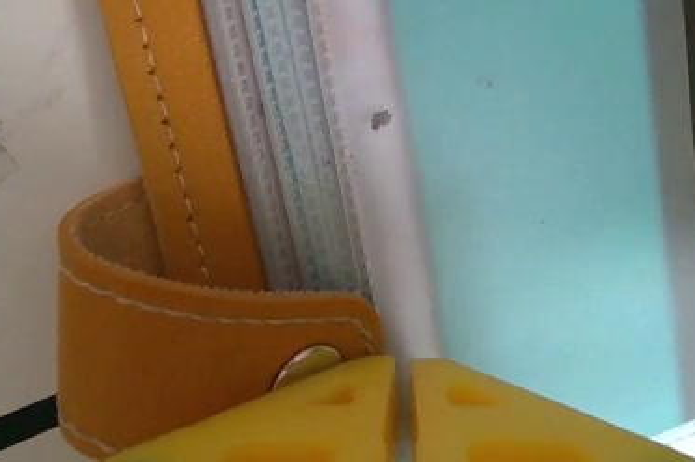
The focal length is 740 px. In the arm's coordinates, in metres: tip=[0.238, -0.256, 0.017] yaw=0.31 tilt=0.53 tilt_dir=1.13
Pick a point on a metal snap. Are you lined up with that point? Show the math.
Metal snap: pixel (308, 366)
Going straight down, the gripper lands at: (376, 363)
Offset right in the image ≈ -0.014 m
Offset up in the image ≈ 0.009 m
Image right, in the arm's axes = (cos(yaw), sin(yaw)) = (cos(0.31), sin(0.31)) = (0.952, 0.305)
Image up, in the arm's axes = (-sin(yaw), cos(yaw)) = (-0.305, 0.952)
Move = offset right × image right + offset up × image up = -0.014 × (0.952, 0.305) + 0.009 × (-0.305, 0.952) = (-0.016, 0.004) m
New position = tip + move = (0.238, -0.256) + (-0.016, 0.004) = (0.222, -0.252) m
Length of the move = √((-0.016)² + 0.004²) = 0.016 m
Lined up (within 0.02 m)? 0.016 < 0.02, so yes
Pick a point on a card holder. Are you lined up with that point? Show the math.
Card holder: pixel (144, 45)
Going straight down, the gripper lands at: (376, 363)
Offset right in the image ≈ -0.030 m
Offset up in the image ≈ 0.043 m
Image right, in the arm's axes = (cos(yaw), sin(yaw)) = (cos(0.31), sin(0.31)) = (0.952, 0.305)
Image up, in the arm's axes = (-sin(yaw), cos(yaw)) = (-0.305, 0.952)
Move = offset right × image right + offset up × image up = -0.030 × (0.952, 0.305) + 0.043 × (-0.305, 0.952) = (-0.042, 0.032) m
New position = tip + move = (0.238, -0.256) + (-0.042, 0.032) = (0.196, -0.224) m
Length of the move = √((-0.042)² + 0.032²) = 0.053 m
Lined up (within 0.02 m)? 0.053 ≥ 0.02, so no
